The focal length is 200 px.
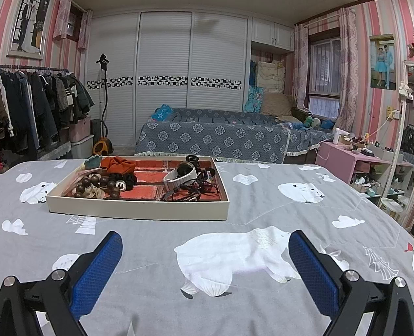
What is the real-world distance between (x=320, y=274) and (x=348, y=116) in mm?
2672

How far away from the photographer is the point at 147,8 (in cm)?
269.9

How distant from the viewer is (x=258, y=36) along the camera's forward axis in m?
3.14

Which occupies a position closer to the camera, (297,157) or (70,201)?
(70,201)

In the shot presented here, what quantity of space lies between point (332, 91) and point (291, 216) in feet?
10.76

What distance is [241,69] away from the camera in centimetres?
336.3

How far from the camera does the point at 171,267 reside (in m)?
0.22

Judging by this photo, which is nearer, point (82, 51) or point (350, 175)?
point (350, 175)

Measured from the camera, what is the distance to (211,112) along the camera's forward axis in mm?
3377

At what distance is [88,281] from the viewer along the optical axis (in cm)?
5.9

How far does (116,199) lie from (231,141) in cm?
141.6

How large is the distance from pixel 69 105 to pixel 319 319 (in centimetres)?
255.9

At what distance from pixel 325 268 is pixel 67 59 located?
373.7 cm

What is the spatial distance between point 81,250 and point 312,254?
275 millimetres

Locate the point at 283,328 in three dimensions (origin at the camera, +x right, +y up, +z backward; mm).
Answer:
(75, -153, -138)

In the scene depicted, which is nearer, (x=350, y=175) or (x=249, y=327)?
(x=249, y=327)

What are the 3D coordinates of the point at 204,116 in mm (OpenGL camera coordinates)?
(-42, 853, -3299)

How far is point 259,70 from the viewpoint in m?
3.49

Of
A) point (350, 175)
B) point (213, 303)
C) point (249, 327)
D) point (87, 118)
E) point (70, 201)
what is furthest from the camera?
point (87, 118)

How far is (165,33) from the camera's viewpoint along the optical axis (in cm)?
296.2

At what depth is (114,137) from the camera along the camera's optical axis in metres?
3.46

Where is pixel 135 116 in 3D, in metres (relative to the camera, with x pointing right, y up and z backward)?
(-1.295, 0.930, -3.424)

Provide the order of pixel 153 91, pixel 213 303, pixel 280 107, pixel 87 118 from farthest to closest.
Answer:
pixel 280 107
pixel 153 91
pixel 87 118
pixel 213 303
